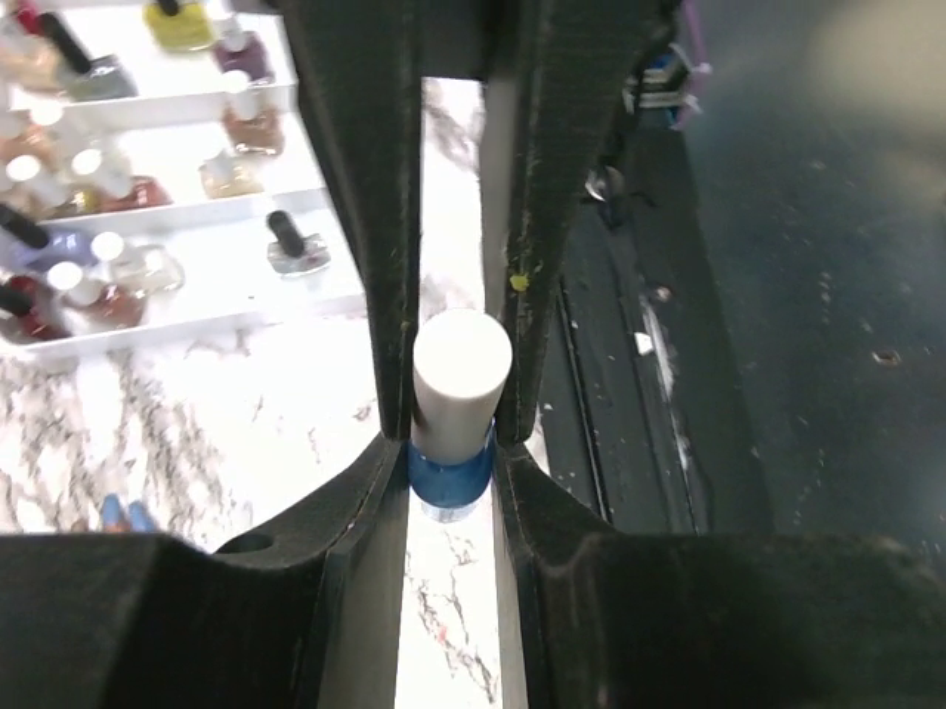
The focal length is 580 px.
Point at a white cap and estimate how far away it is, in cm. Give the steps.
Pixel: (461, 347)
Edge pixels: (414, 385), (501, 387)
Size in pixels = sqrt((501 - 414)**2 + (387 - 385)**2) = 87 px
Real size ~ 1.3 cm
Distance = focal length * real size / size in pixels = 580 * 1.3 / 87 = 8.7 cm
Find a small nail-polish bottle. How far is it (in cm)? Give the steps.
Pixel: (252, 121)
Edge pixels: (223, 113), (275, 112)
Size in pixels = sqrt((275 - 223)**2 + (113 - 112)**2) = 52 px
Real size ~ 3.4 cm
Distance = focal length * real size / size in pixels = 580 * 3.4 / 52 = 37.9 cm
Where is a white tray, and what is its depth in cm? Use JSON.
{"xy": [179, 89], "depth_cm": 42.0}
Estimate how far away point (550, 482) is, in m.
0.10
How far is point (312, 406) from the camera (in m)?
0.39
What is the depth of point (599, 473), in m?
0.42
